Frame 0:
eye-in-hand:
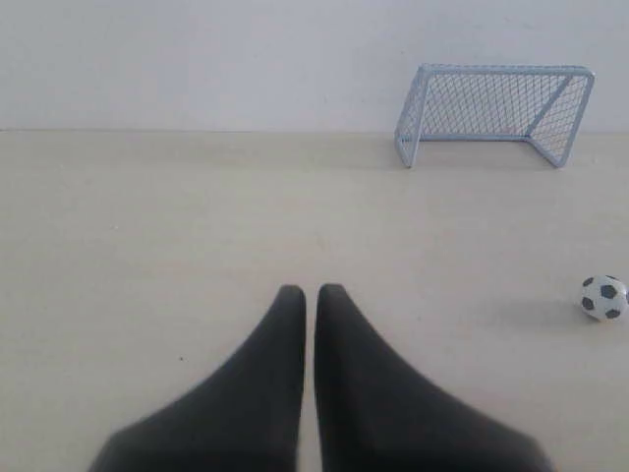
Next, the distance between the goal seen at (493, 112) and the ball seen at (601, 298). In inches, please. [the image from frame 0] 14.2 in
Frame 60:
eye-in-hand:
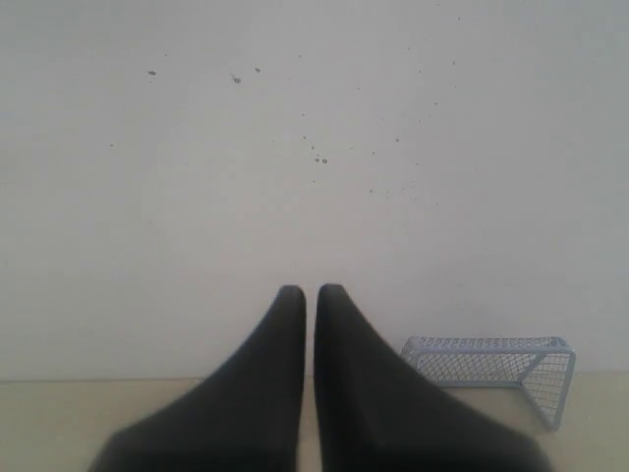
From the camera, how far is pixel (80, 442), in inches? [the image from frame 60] 22.5 in
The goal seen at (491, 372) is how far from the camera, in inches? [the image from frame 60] 27.5 in
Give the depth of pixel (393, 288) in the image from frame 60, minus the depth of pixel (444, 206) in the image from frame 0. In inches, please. 5.5 in
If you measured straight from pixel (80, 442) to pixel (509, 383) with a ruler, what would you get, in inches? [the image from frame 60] 22.4 in
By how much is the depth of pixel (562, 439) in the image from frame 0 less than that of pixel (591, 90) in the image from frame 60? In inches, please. 11.7 in
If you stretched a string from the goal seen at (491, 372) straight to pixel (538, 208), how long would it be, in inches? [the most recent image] 9.6 in
